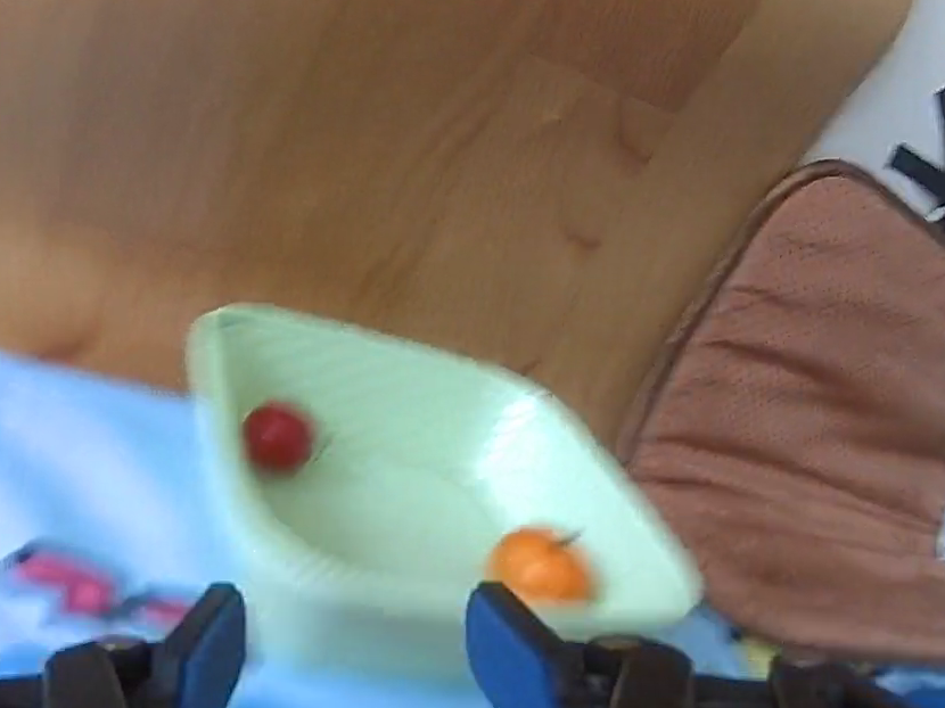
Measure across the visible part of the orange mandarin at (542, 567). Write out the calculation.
Actual size ≈ 4.1 cm
Edges: (487, 562), (594, 572)
Apparent size = √((594 - 487)² + (572 - 562)²) = 107 px
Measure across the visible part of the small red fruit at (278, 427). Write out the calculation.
Actual size ≈ 2.9 cm
Edges: (278, 402), (278, 474)
Apparent size = 474 - 402 = 72 px
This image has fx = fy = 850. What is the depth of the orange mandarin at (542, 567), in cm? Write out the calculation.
Depth = focal length · actual size / apparent size = 850 · 4.1 / 107 = 32.6 cm
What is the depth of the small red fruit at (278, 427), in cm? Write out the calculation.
Depth = focal length · actual size / apparent size = 850 · 2.9 / 72 = 34.2 cm
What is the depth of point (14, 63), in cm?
31.6
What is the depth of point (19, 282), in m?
0.361
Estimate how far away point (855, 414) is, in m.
0.504
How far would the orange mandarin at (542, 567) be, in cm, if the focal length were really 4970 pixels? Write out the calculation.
Depth = focal length · actual size / apparent size = 4970 · 4.1 / 107 = 190.4 cm
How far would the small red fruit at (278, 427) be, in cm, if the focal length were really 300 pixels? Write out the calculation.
Depth = focal length · actual size / apparent size = 300 · 2.9 / 72 = 12.1 cm
